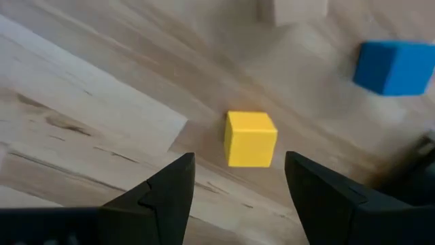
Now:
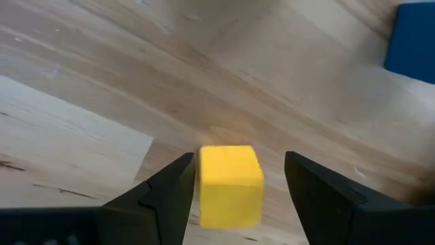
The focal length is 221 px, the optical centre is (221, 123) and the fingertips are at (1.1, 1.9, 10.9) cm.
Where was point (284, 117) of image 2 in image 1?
[283, 112]
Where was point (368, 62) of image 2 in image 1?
[342, 78]
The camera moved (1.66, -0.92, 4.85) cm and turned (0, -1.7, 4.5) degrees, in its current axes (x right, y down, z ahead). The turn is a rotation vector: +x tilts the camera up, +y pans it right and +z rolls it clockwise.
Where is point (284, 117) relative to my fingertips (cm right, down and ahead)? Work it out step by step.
Same point in image 1: (283, 112)
Lens distortion: small
Corrected for the turn = (283, 112) rotated by (0, 1.7, -4.5) degrees = (289, 107)
Parallax in y = 107 − 117 = -10 px
Pixels from centre = 107 − 123 = -16 px
Depth = (focal length × move down − pixels from centre × move ahead) ÷ parallax = (221 × (-0.92) − (-16) × 4.85) ÷ (-10) = (-203.32 − (-77.6)) ÷ (-10) = -125.72 ÷ (-10) = 12.6 cm
Right of the camera = (x − centre x) × depth ÷ focal length = (284 − 221) × 12.6 ÷ 221 = 3.6 cm
Down from the camera = (y − centre y) × depth ÷ focal length = (117 − 123) × 12.6 ÷ 221 = -0.3 cm
From the fingertips = (right, down, depth) − fingertips = (3.6, -0.3, 12.6) − (1.1, 1.9, 10.9) = (2.5, -2.2, 1.7) cm
Between the fingers? no
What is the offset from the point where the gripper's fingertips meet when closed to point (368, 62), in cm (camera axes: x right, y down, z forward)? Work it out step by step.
Same point in image 1: (342, 78)
Lens distortion: small, but the point shifts too little to triangulate reliably
Depth by eye ≈ 11.3 cm
Right of the camera = (x − centre x) × depth ÷ focal length = (368 − 221) × 11.3 ÷ 221 = 7.5 cm
Down from the camera = (y − centre y) × depth ÷ focal length = (62 − 123) × 11.3 ÷ 221 = -3.1 cm
From the fingertips = (right, down, depth) − fingertips = (7.5, -3.1, 11.3) − (1.1, 1.9, 10.9) = (6.4, -5.0, 0.4) cm
Between the fingers? no
